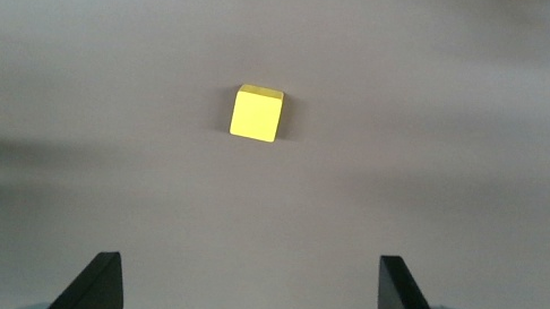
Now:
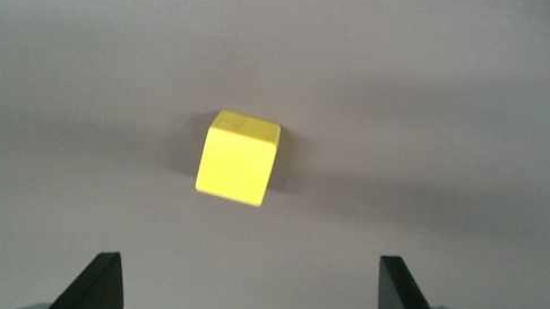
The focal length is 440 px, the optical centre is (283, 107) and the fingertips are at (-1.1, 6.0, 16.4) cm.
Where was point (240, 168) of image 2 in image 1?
[258, 116]
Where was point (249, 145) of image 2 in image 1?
[264, 101]
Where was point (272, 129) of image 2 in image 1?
[279, 93]
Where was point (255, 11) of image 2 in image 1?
[262, 16]
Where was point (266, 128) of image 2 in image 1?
[275, 93]
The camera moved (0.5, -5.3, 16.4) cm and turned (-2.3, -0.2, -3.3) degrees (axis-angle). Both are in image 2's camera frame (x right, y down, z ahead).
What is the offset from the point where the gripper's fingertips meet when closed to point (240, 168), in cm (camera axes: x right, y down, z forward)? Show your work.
Same point in image 1: (258, 116)
Lens distortion: small
Corrected for the turn = (258, 116) rotated by (2.3, 0.2, 3.3) degrees = (260, 97)
Parallax in y = 97 - 168 = -71 px
Pixels from centre = 97 - 107 = -10 px
Depth = (focal length * move down - pixels from centre * move ahead) / parallax = (440 * (-5.3) - (-10) * 16.4) / (-71) = (-2332 - (-164)) / (-71) = -2168 / (-71) = 30.5 cm
Right of the camera = (x - centre x) * depth / focal length = (240 - 283) * 30.5 / 440 = -3.0 cm
Down from the camera = (y - centre y) * depth / focal length = (168 - 107) * 30.5 / 440 = 4.2 cm
Offset = (right, down, depth) - fingertips = (-3.0, 4.2, 30.5) - (-1.1, 6.0, 16.4) = (-1.9, -1.8, 14.1) cm
Between the fingers? no
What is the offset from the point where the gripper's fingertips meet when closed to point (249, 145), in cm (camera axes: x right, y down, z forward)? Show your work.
Same point in image 1: (264, 101)
Lens distortion: small
Corrected for the turn = (264, 101) rotated by (2.3, 0.2, 3.3) degrees = (266, 82)
Parallax in y = 82 - 145 = -63 px
Pixels from centre = 82 - 107 = -25 px
Depth = (focal length * move down - pixels from centre * move ahead) / parallax = (440 * (-5.3) - (-25) * 16.4) / (-63) = (-2332 - (-410)) / (-63) = -1922 / (-63) = 30.5 cm
Right of the camera = (x - centre x) * depth / focal length = (249 - 283) * 30.5 / 440 = -2.4 cm
Down from the camera = (y - centre y) * depth / focal length = (145 - 107) * 30.5 / 440 = 2.6 cm
Offset = (right, down, depth) - fingertips = (-2.4, 2.6, 30.5) - (-1.1, 6.0, 16.4) = (-1.3, -3.4, 14.1) cm
Between the fingers? no
